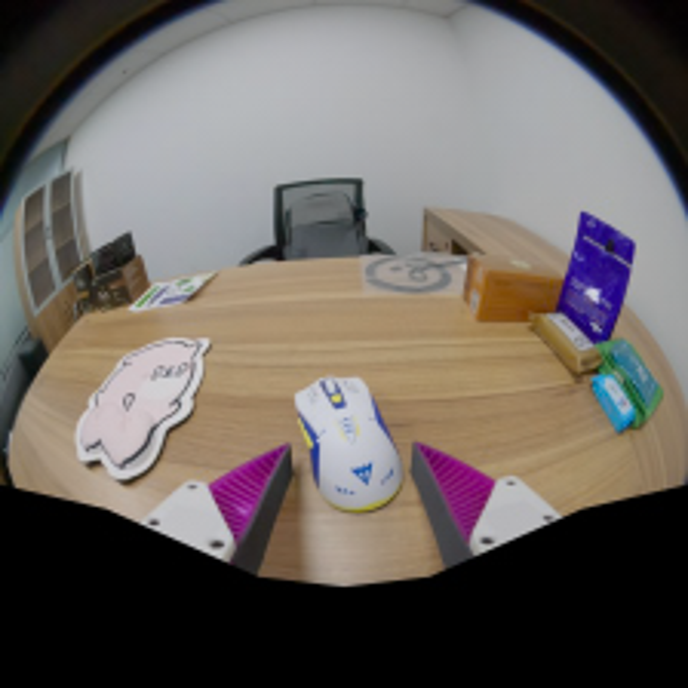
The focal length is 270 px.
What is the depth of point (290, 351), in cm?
30.8
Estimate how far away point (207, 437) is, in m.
0.213
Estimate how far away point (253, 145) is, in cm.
120.0
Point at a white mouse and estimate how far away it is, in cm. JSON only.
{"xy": [357, 465], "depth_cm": 16.2}
